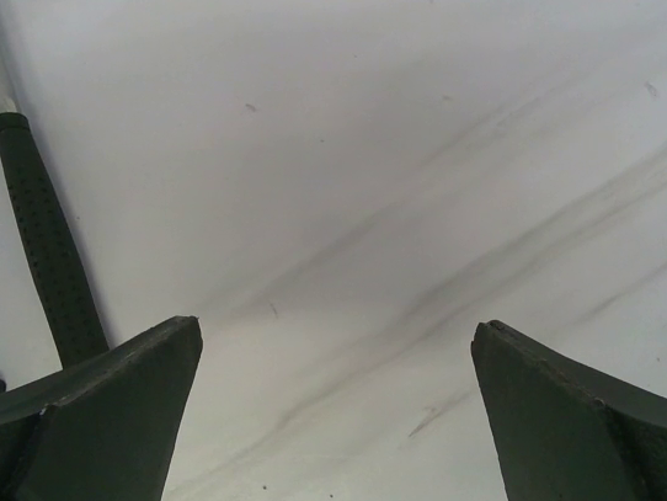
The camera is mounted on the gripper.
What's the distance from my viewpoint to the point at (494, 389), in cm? 13.1 cm
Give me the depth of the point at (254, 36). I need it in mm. 229 mm
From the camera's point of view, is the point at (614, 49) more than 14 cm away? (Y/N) Y
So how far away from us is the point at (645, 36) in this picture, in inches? 8.3 in
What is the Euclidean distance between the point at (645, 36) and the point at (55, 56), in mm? 271 mm
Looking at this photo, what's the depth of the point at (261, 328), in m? 0.209 m
